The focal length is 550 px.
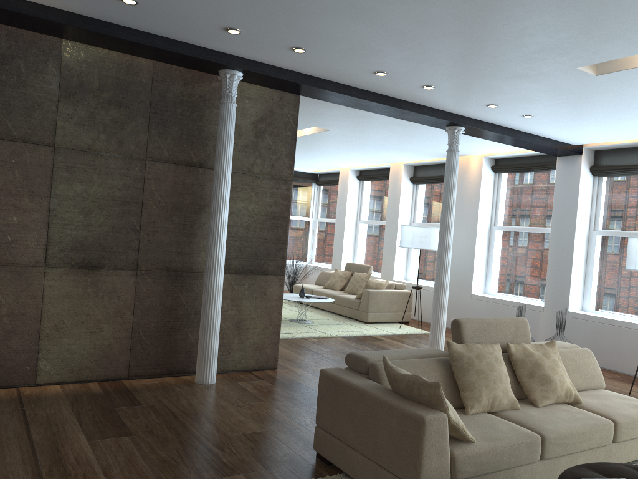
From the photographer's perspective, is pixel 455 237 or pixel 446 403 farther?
pixel 455 237

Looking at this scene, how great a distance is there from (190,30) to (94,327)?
8.70 ft

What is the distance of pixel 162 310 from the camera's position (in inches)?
203

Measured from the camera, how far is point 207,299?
16.7ft

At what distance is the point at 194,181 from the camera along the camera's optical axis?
17.2 ft

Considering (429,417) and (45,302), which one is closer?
(429,417)

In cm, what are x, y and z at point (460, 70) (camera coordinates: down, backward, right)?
(-148, -484, 124)

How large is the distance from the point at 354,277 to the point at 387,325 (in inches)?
58.1

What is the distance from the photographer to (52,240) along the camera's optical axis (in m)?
4.63

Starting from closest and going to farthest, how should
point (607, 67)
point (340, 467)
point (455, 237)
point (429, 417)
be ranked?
point (429, 417) < point (340, 467) < point (607, 67) < point (455, 237)

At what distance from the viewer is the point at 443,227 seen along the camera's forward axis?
21.9 feet

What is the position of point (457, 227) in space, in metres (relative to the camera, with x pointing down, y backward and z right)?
(-0.21, -9.70, 2.43)

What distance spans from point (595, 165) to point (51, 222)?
23.2 feet

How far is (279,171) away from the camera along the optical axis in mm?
5732

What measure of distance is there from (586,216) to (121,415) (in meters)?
6.75

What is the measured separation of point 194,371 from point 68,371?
1.14 meters

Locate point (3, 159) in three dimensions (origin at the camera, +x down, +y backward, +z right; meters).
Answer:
(-0.63, -4.41, -2.52)

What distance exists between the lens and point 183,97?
515cm

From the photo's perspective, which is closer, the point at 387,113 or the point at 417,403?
the point at 417,403

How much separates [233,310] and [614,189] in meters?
5.65

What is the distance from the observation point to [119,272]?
16.2 feet

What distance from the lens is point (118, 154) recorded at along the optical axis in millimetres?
4874

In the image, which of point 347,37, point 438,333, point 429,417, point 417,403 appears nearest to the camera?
point 429,417
